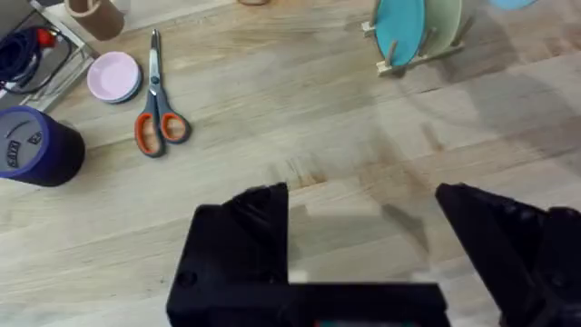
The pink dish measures 3.1 in across.
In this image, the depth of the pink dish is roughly 19.9 in.
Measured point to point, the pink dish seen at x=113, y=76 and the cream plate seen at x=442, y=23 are 18.5 in apart.
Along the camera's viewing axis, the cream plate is 16.2 in out.
